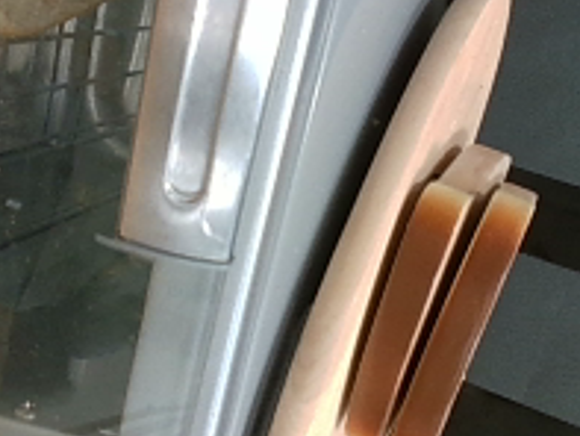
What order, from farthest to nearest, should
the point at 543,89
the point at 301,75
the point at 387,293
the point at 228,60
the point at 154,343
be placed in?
the point at 543,89, the point at 387,293, the point at 154,343, the point at 301,75, the point at 228,60

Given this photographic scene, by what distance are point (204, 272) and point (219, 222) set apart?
0.059m

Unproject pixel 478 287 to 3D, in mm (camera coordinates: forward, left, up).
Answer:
(240, -50, -18)

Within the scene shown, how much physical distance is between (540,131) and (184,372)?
334mm

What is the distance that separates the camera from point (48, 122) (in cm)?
21.7

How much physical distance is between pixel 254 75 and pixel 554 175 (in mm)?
386

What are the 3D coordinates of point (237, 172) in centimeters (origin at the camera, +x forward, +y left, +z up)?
(14.7, 0.9, 0.7)

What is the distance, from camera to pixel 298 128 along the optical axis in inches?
7.89

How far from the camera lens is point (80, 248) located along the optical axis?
0.217 metres

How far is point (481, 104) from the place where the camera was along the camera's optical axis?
1.074 feet

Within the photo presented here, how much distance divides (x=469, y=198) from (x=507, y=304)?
0.966ft

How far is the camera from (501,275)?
0.777 ft

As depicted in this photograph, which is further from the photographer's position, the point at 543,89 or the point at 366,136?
the point at 543,89

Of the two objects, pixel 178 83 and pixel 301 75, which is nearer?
pixel 178 83

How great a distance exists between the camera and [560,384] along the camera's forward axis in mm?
517

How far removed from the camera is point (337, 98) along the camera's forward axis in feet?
0.712

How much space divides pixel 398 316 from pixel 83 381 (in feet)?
0.277

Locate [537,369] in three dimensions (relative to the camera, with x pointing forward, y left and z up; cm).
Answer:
(52.1, -14.2, -8.7)

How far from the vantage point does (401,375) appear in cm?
25.0

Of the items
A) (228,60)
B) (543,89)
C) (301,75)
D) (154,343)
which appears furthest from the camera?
(543,89)

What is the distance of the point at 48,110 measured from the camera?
0.217m

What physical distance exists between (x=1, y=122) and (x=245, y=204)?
0.222 feet

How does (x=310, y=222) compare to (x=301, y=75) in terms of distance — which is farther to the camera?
(x=310, y=222)
